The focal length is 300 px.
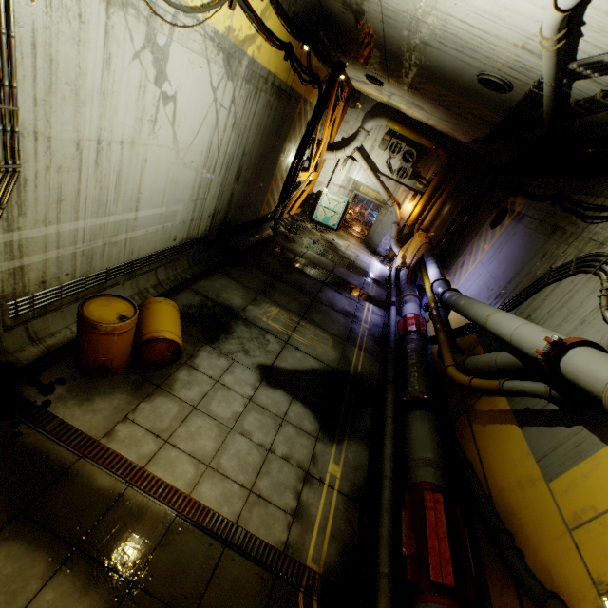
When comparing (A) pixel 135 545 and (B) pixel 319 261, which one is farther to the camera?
(B) pixel 319 261

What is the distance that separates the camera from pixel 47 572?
10.3ft

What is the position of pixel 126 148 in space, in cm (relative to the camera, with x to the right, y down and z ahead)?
(-288, -253, 495)

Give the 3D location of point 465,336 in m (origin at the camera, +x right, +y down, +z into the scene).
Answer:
(4.77, 0.97, 9.00)

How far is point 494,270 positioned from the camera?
9.41 metres

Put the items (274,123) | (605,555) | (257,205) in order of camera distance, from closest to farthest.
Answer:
(605,555)
(274,123)
(257,205)

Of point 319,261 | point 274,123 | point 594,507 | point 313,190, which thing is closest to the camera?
point 594,507

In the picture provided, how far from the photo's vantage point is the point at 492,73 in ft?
21.5

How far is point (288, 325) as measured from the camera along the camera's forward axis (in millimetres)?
8609

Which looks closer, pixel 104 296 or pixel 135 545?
pixel 135 545

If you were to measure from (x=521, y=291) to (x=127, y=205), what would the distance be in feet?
29.0

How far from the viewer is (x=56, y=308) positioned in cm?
527

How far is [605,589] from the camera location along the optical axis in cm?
328

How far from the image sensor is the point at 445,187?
16.2 m

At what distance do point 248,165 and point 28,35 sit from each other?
20.9 feet

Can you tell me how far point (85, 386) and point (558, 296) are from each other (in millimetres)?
8916

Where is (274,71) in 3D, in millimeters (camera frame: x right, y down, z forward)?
(-777, -6032, 7895)

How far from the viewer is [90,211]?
193 inches

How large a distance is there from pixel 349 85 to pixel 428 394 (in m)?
15.0

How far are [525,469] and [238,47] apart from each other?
939 centimetres

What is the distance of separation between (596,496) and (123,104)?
832 centimetres

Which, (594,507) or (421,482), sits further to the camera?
(421,482)

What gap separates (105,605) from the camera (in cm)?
313
